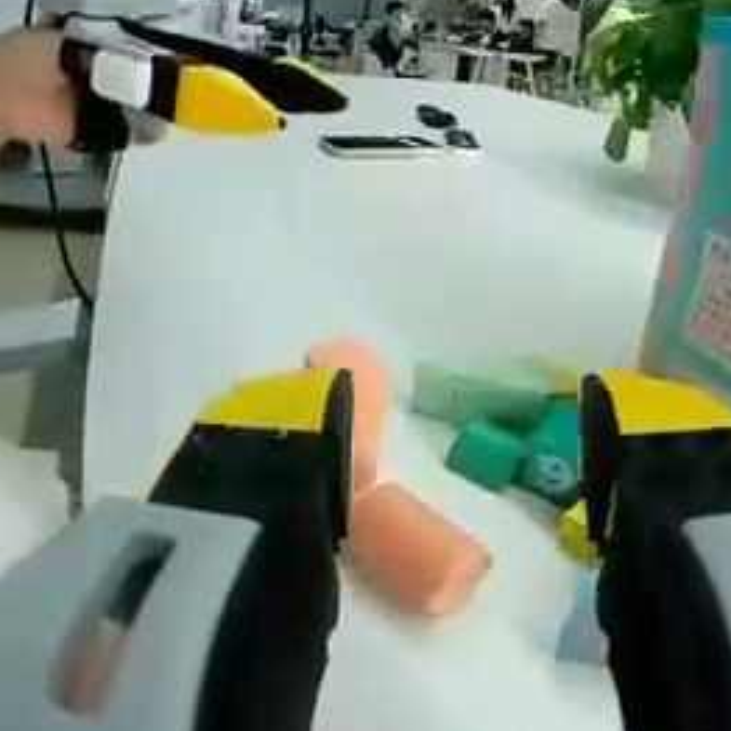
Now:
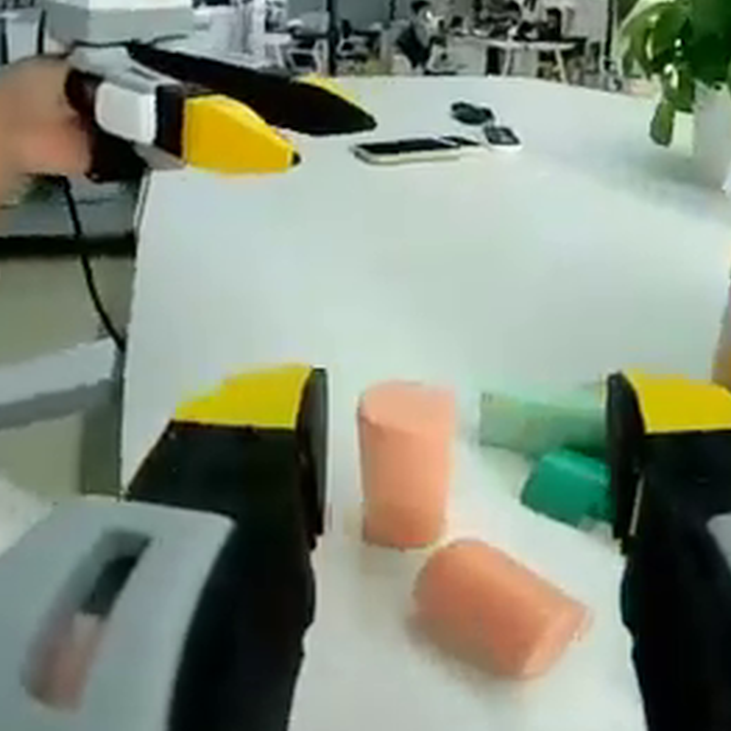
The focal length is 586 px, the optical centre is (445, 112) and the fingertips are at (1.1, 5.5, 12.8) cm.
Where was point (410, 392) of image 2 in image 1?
[352, 363]
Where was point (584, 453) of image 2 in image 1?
[503, 424]
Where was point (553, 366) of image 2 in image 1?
[487, 350]
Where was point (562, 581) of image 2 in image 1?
[468, 527]
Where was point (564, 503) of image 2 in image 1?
[486, 470]
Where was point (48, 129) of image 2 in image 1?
[38, 95]
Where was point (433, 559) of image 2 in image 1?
[358, 502]
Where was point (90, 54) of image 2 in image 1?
[86, 24]
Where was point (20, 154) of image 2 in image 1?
[9, 117]
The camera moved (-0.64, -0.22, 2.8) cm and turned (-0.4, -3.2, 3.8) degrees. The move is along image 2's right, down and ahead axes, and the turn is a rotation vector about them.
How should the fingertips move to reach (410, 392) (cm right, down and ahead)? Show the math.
Same point in image 1: (352, 363)
Lens distortion: too large to triangulate
Estimated depth ≈ 17.6 cm
Right of the camera ≈ -1.2 cm
Down from the camera ≈ 9.2 cm
From the fingertips = (right, down, depth) − fingertips = (-1.2, 9.2, 17.6) − (1.1, 5.5, 12.8) = (-2.3, 3.7, 4.8) cm
Between the fingers? no
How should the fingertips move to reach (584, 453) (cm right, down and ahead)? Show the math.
Same point in image 1: (503, 424)
Lens distortion: too large to triangulate
Estimated depth ≈ 20.6 cm
Right of the camera ≈ 5.7 cm
Down from the camera ≈ 14.0 cm
From the fingertips = (right, down, depth) − fingertips = (5.7, 14.0, 20.6) − (1.1, 5.5, 12.8) = (4.6, 8.5, 7.8) cm
Between the fingers? no
